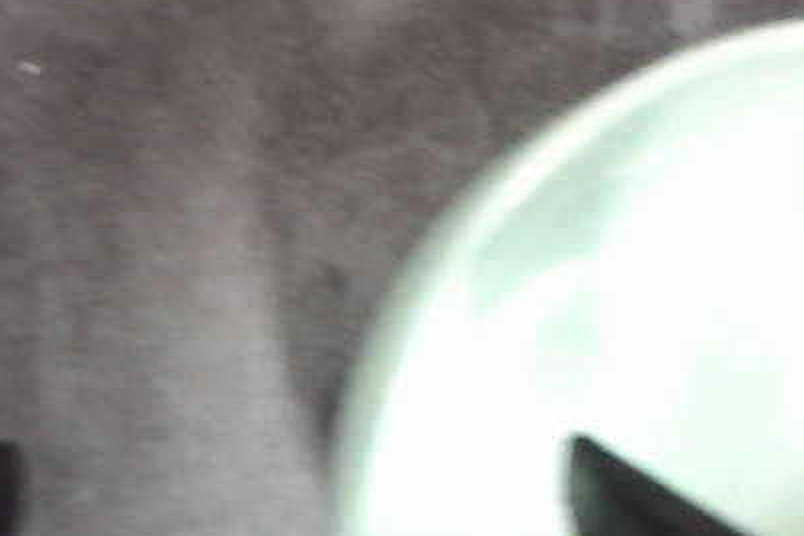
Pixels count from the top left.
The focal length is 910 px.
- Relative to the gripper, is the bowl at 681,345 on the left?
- no
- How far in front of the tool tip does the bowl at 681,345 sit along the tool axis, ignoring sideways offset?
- 2.0 in
